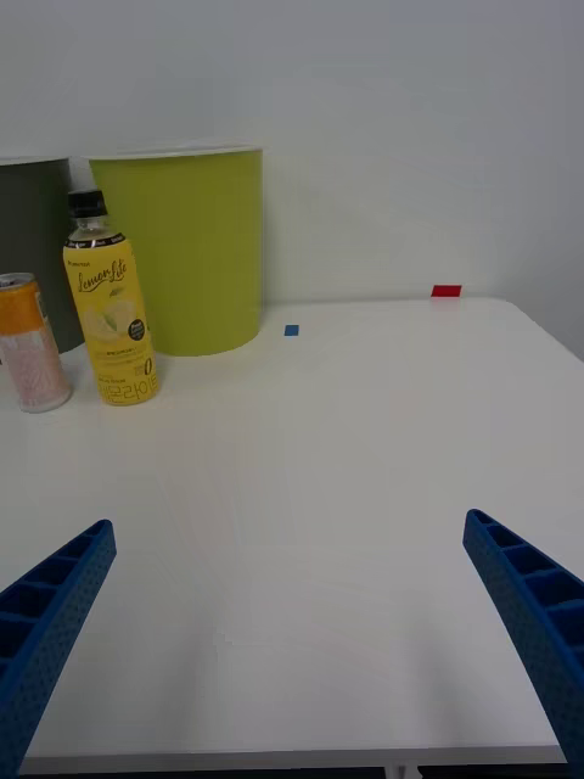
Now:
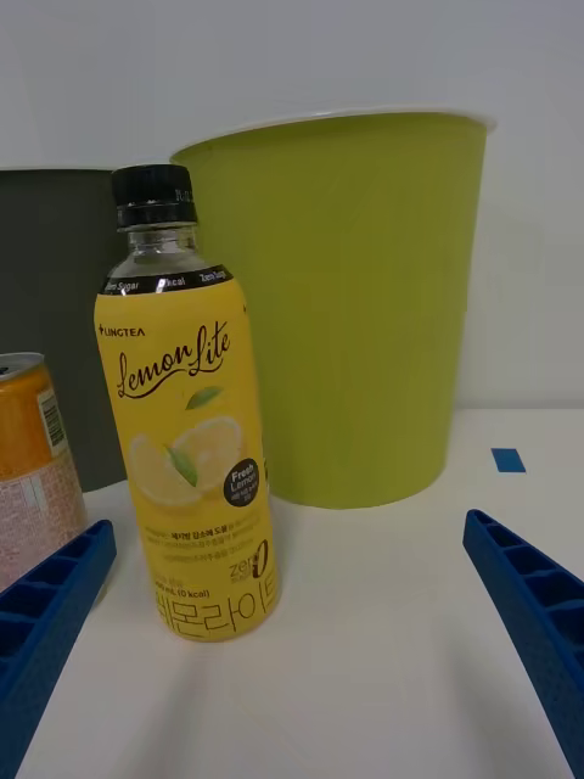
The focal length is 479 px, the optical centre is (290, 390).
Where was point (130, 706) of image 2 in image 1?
[95, 425]
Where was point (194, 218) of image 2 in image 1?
[106, 213]
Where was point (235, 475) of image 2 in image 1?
[133, 326]
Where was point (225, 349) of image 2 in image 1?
[124, 271]
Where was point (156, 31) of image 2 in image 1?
[56, 45]
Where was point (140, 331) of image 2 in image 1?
[88, 264]
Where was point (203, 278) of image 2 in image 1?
[112, 240]
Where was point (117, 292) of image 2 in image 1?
[74, 247]
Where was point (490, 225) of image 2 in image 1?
[286, 189]
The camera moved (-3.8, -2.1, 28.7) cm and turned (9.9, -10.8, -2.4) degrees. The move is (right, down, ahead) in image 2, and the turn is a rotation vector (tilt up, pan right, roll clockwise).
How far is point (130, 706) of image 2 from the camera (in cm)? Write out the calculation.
Match in image 1: (95, 425)
Lens distortion: small
Corrected for the turn = (95, 425) rotated by (-9.9, 10.8, 2.4) degrees = (188, 500)
Shift in y = 500 − 706 = -206 px
Pixels from centre = 500 − 390 = 110 px
Depth = (focal length × move down − pixels from centre × move ahead) ÷ shift = (479 × (-2.1) − 110 × 28.7) ÷ (-206) = (-1005.9 − 3157) ÷ (-206) = -4162.9 ÷ (-206) = 20.2 cm
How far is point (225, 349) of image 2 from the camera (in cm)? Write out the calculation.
Match in image 1: (124, 271)
Lens distortion: small
Corrected for the turn = (124, 271) rotated by (-9.9, 10.8, 2.4) degrees = (226, 355)
Shift in y = 355 − 349 = 6 px, too small to triangulate
Estimated depth ≈ 18.6 cm
